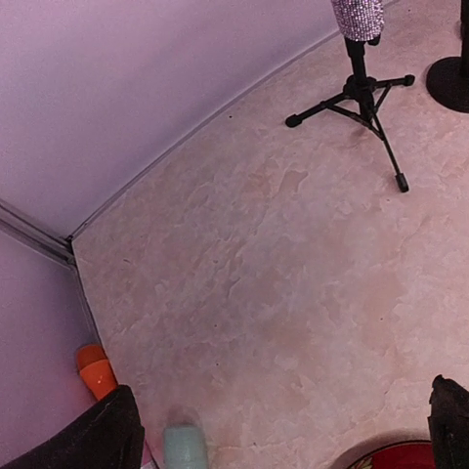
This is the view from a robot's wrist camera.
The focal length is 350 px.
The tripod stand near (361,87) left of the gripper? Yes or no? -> No.
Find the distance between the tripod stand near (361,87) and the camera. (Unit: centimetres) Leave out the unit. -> 35.7
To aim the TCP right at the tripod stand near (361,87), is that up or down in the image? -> up
